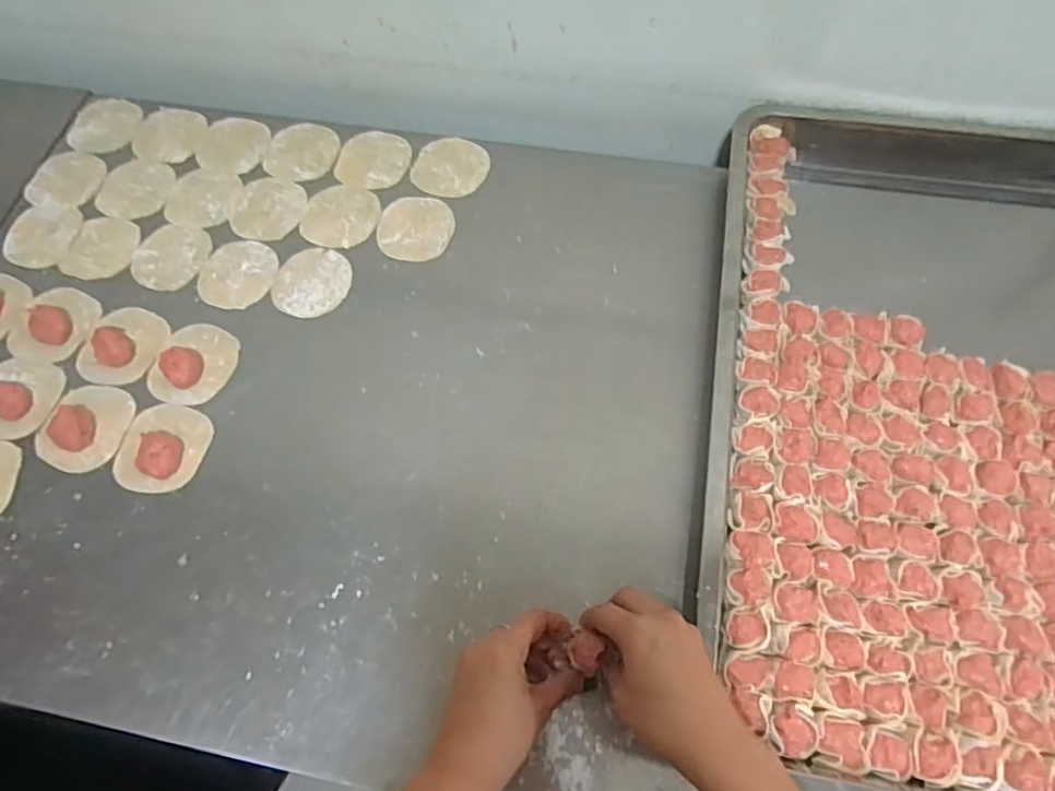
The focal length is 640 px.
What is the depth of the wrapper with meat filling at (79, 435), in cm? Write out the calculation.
Endpoints: (117, 388), (58, 470)
Actual size ~ 8.8 cm
Size in the image = sqrt((117 - 58)**2 + (470 - 388)**2) = 101 px
Depth = focal length * actual size / size in the image = 640 * 8.8 / 101 = 55.8 cm
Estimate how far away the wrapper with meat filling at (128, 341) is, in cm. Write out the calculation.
Endpoints: (147, 310), (95, 384)
Actual size ~ 8.4 cm
Size in the image = sqrt((147 - 95)**2 + (384 - 310)**2) = 90 px
Depth = focal length * actual size / size in the image = 640 * 8.4 / 90 = 59.7 cm
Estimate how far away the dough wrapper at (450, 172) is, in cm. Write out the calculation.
Endpoints: (410, 168), (490, 168)
Actual size ~ 8.5 cm
Size in the image = 490 - 410 = 80 px
Depth = focal length * actual size / size in the image = 640 * 8.5 / 80 = 68.0 cm
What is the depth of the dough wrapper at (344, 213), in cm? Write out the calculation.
Endpoints: (302, 216), (380, 216)
Actual size ~ 8.0 cm
Size in the image = 380 - 302 = 78 px
Depth = focal length * actual size / size in the image = 640 * 8.0 / 78 = 65.6 cm
